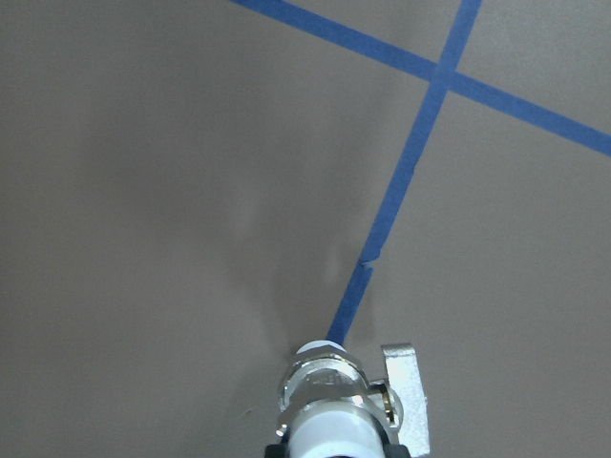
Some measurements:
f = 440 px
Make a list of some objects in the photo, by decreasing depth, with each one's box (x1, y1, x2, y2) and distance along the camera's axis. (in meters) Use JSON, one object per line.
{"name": "blue tape", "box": [327, 0, 481, 344], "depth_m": 0.234}
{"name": "blue tape", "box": [450, 73, 611, 156], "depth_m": 0.231}
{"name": "blue tape", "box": [232, 0, 436, 81], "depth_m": 0.227}

